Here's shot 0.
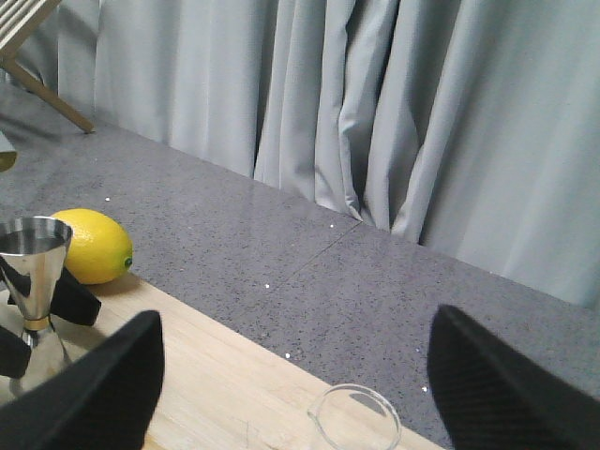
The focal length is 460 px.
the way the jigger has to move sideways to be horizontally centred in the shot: right.
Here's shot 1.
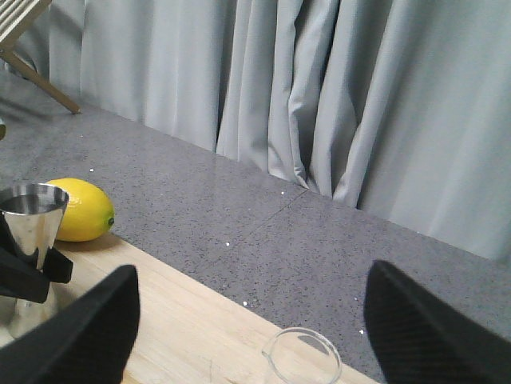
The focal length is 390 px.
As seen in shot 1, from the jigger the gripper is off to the right.
